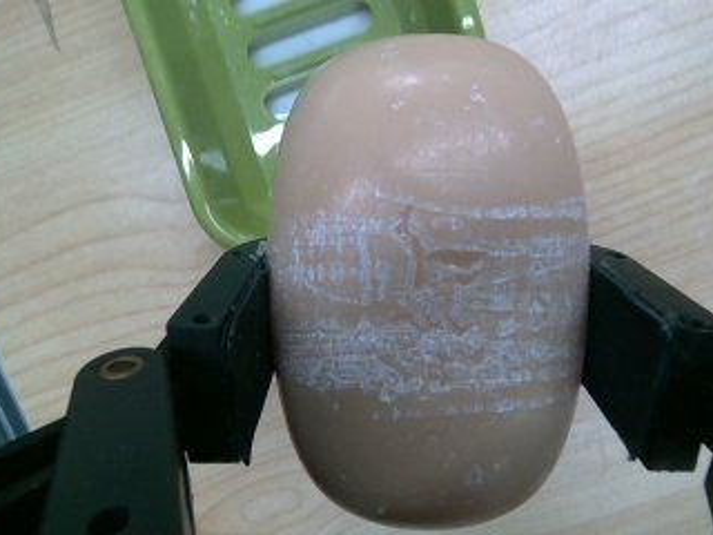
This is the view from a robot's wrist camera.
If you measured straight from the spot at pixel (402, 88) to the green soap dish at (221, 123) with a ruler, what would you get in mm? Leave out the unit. 108
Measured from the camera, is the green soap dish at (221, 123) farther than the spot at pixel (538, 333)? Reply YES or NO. YES.
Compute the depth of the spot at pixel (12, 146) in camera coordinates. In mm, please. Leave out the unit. 181
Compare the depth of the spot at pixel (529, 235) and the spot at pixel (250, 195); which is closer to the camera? spot at pixel (529, 235)
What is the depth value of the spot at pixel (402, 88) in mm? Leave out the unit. 72
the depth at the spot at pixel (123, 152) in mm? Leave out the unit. 177
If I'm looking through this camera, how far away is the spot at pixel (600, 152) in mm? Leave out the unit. 163
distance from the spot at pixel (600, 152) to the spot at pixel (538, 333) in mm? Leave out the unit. 118
